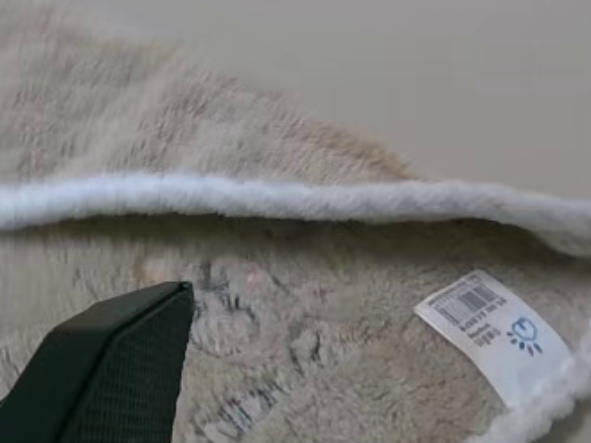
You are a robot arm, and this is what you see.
**For a robot that picked up the white label, which way would it carry it to reach the towel located at (x=6, y=162), left or right in the frame? Return JSON.**
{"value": "left"}

**Using the towel located at (x=6, y=162) as the anchor, which vertical direction in the image is the white label? Answer up or down. Return JSON.**
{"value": "down"}

